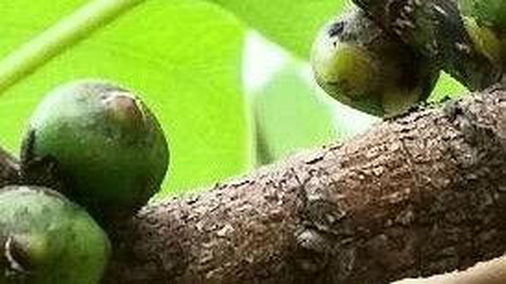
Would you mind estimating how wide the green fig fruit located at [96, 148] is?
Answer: ~1.0 cm
